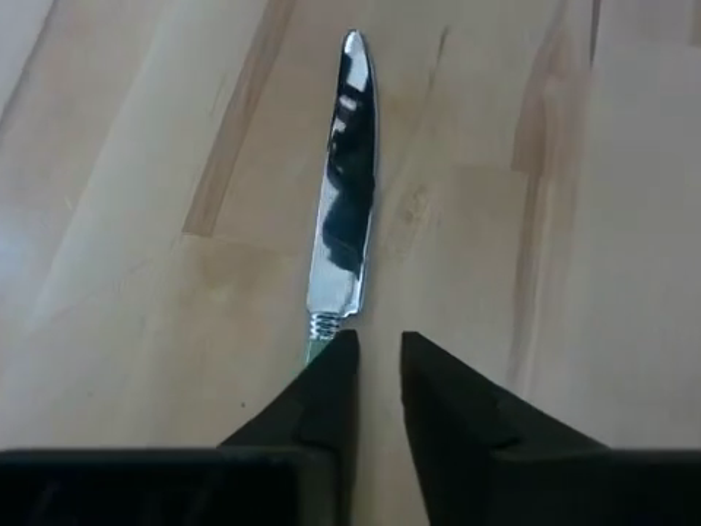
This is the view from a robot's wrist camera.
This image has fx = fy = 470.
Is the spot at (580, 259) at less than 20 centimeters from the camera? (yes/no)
Yes
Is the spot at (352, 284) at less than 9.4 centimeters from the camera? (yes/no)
No
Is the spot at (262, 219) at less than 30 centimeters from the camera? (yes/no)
Yes
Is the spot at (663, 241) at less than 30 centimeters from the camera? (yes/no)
Yes
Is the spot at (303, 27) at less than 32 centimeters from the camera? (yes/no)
Yes
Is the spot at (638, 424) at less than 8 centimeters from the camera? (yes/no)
No
